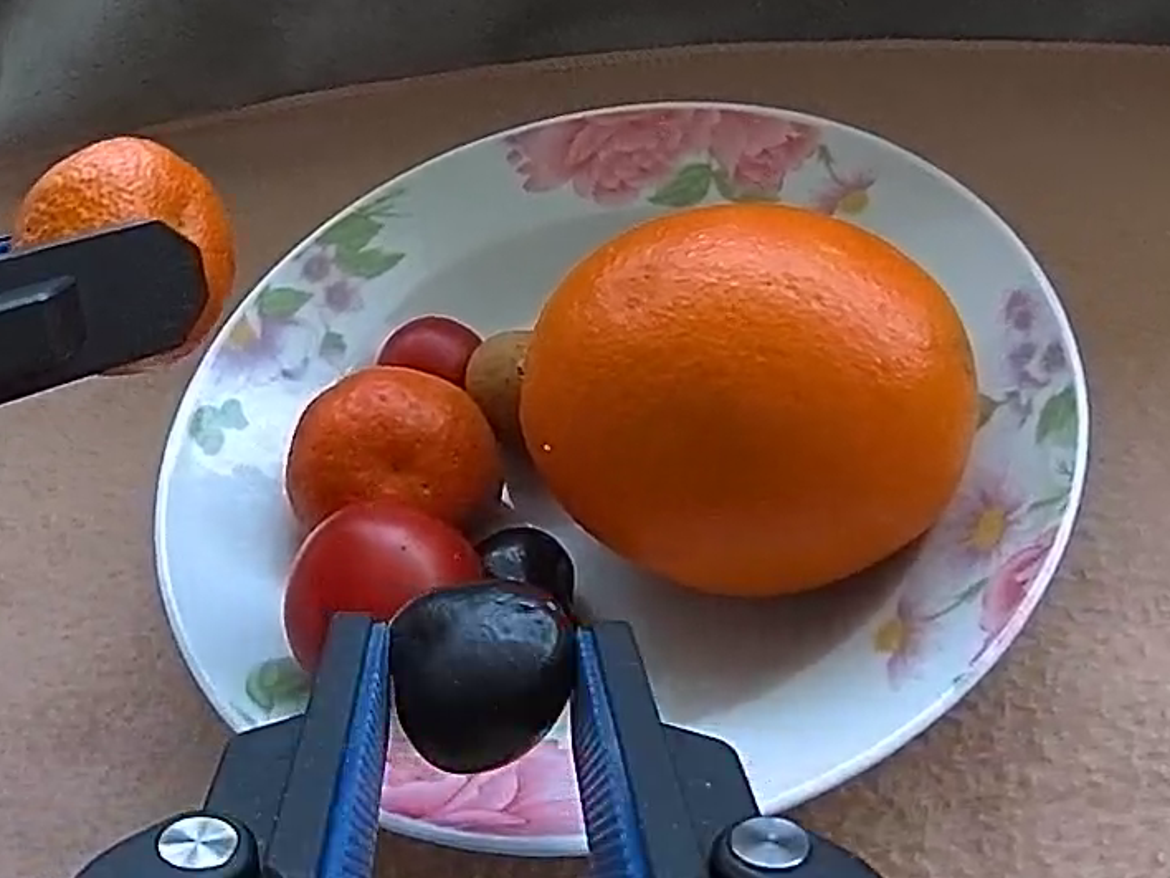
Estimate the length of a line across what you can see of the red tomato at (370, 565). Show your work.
Real size ≈ 3.1 cm
Opposite edges: (283, 614), (447, 522)
Apparent size = sqrt((447 - 283)^2 + (614 - 522)^2) = 188 px
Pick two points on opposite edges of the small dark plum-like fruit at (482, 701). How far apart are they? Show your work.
Real size ≈ 2.3 cm
Opposite edges: (482, 582), (482, 773)
Apparent size = 773 - 582 = 191 px
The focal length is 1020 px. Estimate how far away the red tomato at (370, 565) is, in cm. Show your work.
Distance = focal length * real size / apparent size = 1020 * 3.1 / 188 = 16.8 cm
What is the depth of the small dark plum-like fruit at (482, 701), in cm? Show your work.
Distance = focal length * real size / apparent size = 1020 * 2.3 / 191 = 12.3 cm
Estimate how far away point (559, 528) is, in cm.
19.8
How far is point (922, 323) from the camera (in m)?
0.142
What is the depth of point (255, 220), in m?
0.309
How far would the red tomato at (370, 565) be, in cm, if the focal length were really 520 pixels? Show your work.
Distance = focal length * real size / apparent size = 520 * 3.1 / 188 = 8.6 cm
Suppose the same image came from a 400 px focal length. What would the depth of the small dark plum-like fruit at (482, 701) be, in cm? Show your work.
Distance = focal length * real size / apparent size = 400 * 2.3 / 191 = 4.8 cm
